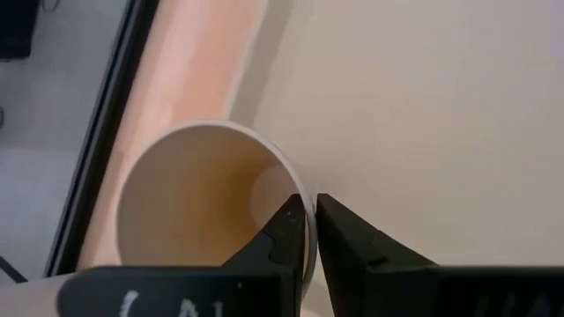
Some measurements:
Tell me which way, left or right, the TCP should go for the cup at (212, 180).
left
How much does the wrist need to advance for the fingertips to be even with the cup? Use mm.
47
